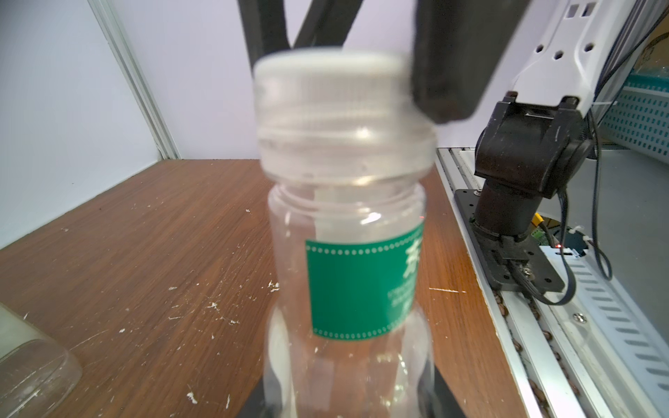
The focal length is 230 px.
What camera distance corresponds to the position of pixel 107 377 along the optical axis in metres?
0.211

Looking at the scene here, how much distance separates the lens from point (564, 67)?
0.212 m

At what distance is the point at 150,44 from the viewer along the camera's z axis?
53.8 centimetres

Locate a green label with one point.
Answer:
[347,289]

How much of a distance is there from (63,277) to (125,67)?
496 millimetres

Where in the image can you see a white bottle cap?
[326,83]

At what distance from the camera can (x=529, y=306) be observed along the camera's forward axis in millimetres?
243

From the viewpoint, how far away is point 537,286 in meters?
0.248

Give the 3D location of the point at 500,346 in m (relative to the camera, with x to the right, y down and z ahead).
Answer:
(0.149, 0.100, 0.212)

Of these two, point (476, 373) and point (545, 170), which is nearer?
point (476, 373)

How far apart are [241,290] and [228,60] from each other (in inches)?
20.17

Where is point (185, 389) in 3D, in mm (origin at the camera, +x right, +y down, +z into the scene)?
(-126, 128, 198)

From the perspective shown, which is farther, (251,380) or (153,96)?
(153,96)

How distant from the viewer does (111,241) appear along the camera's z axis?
37.0cm

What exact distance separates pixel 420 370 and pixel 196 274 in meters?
0.304

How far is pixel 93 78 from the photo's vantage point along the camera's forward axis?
0.504m

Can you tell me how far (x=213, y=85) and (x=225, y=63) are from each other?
0.195ft

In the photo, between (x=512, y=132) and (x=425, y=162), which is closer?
(x=425, y=162)

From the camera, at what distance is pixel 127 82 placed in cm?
56.6
